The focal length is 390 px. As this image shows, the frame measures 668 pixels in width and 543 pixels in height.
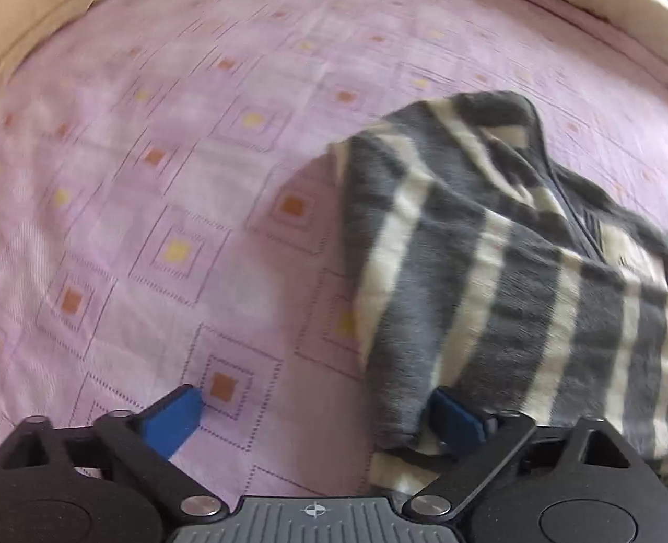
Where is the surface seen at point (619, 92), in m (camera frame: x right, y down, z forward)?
(0.307, -0.199, 0.301)

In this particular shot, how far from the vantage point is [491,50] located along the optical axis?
27.4 centimetres

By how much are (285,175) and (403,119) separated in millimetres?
72

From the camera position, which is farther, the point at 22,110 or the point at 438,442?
the point at 22,110

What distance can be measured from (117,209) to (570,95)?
349mm

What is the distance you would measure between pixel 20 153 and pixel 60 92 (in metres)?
0.058

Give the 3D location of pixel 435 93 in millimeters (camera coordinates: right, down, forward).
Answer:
(66, -116, 229)

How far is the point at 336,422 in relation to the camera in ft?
0.453

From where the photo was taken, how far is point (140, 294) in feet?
0.495

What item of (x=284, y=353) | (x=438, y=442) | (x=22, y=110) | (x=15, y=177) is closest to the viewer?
(x=438, y=442)

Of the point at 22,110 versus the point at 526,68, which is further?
the point at 526,68

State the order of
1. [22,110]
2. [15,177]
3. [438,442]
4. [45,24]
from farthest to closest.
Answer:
1. [45,24]
2. [22,110]
3. [15,177]
4. [438,442]

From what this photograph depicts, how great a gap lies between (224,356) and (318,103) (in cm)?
14.9

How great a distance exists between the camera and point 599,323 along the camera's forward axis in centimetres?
15.6

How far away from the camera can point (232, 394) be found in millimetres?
139

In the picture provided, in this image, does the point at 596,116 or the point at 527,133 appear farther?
the point at 596,116

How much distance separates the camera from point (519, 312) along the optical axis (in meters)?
0.153

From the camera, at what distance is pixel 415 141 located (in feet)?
0.615

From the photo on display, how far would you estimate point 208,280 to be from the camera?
0.157 m

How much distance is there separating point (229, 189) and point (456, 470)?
0.503 feet

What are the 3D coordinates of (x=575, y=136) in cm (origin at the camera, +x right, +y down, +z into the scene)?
(18.3, -10.5, 24.1)

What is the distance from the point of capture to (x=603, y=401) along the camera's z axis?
14.1 cm

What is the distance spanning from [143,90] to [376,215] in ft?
0.560
